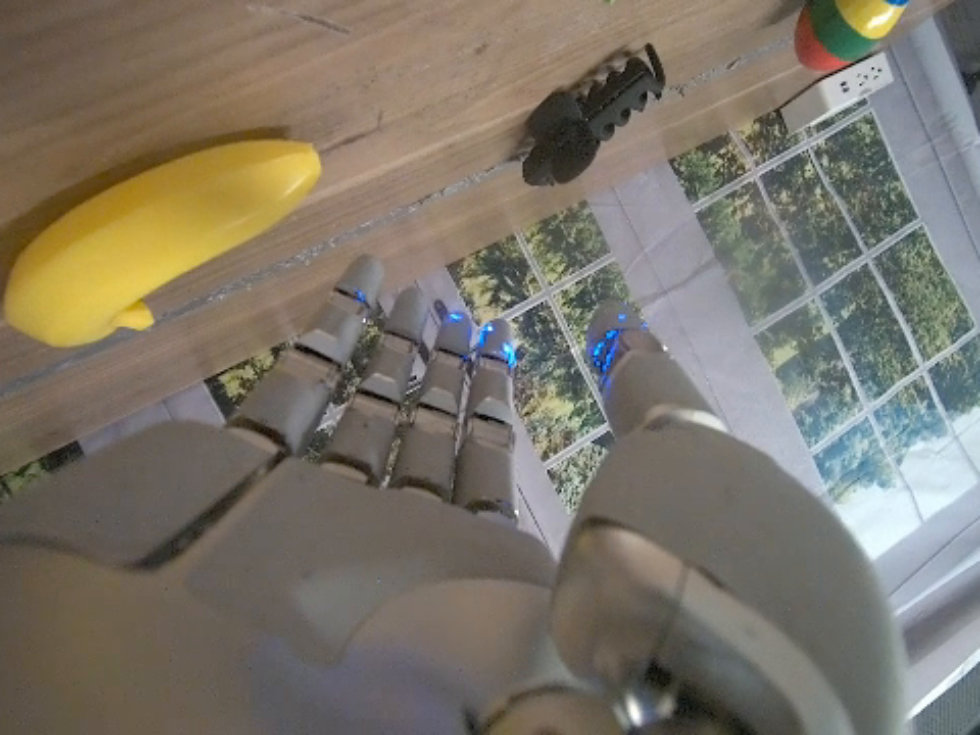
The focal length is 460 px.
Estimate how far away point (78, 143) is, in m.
0.148
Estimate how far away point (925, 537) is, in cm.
72.8
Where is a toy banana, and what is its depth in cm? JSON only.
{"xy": [156, 229], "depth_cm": 16.8}
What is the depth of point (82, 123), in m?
0.142
